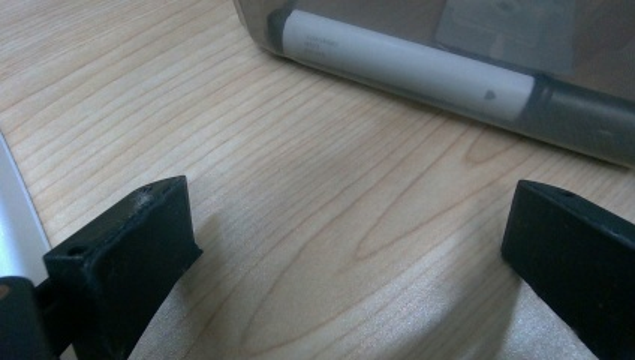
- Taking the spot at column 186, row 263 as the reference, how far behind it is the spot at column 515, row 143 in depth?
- Close to 25 mm.
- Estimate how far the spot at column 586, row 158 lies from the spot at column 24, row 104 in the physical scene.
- About 202 mm.
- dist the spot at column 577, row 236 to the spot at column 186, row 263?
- Straight line: 93 mm.
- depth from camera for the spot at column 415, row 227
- It's roughly 100 mm from the lens.
